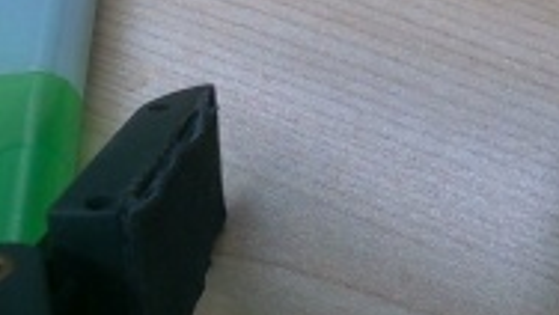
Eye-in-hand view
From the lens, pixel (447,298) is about 4 in away.
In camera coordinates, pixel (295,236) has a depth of 4 in.
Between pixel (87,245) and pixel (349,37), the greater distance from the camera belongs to pixel (349,37).
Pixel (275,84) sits 5 in from the camera.
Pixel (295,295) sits 4 in from the camera.
